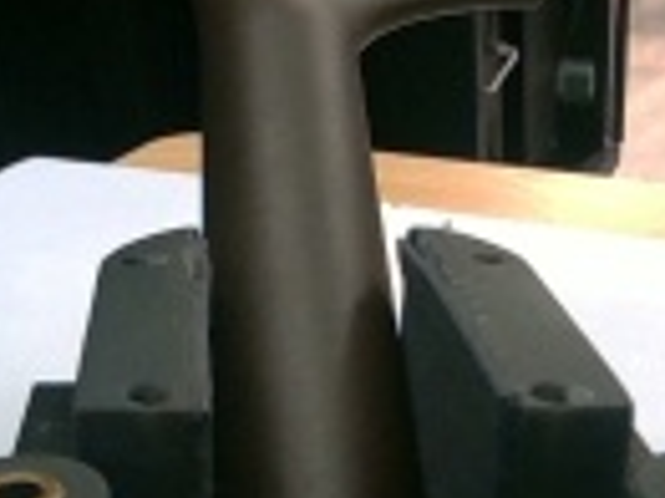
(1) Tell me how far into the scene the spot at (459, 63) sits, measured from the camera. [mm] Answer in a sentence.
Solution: From the viewpoint of this photo, the spot at (459, 63) is 1474 mm away.
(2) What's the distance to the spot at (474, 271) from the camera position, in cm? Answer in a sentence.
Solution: The z-distance from the camera to the spot at (474, 271) is 9.8 cm.
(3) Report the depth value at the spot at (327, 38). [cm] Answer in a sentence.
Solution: The distance from the camera to the spot at (327, 38) is 12.2 cm.
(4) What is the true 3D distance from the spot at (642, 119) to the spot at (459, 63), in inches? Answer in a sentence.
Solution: The spot at (642, 119) and the spot at (459, 63) are 44.5 in apart.
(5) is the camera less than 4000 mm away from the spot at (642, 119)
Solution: Yep.
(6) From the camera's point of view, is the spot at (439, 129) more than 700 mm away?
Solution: Yep.
